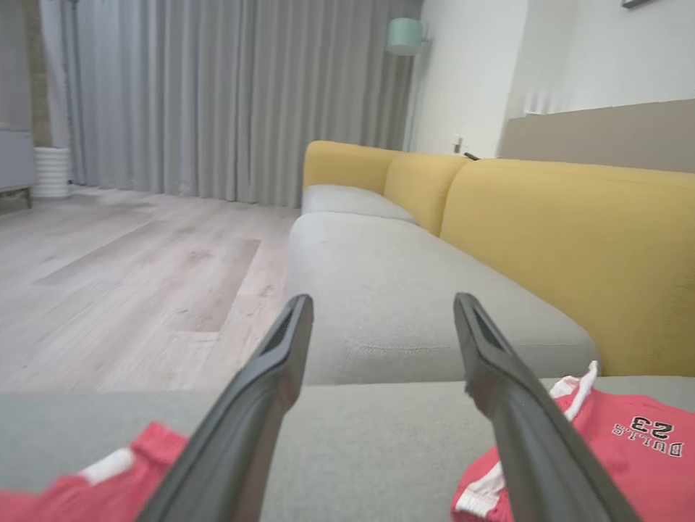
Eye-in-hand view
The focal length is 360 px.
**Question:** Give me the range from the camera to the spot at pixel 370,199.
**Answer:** roughly 2.17 meters

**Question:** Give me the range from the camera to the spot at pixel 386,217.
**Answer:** roughly 1.73 meters

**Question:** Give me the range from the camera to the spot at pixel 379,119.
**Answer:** roughly 3.48 meters

